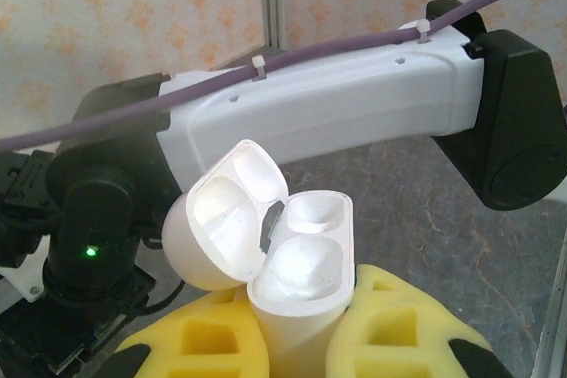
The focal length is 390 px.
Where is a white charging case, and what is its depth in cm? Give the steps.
Pixel: (301, 282)
Opposite edges: (208, 172), (336, 319)
Span in pixels = √((336 - 208)² + (319 - 172)²) = 195 px
Actual span ≈ 4.0 cm
Depth = focal length · actual span / span in pixels = 390 · 4.0 / 195 = 8.0 cm
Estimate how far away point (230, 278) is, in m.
0.07
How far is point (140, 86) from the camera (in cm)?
23.5
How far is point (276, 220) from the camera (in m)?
0.10
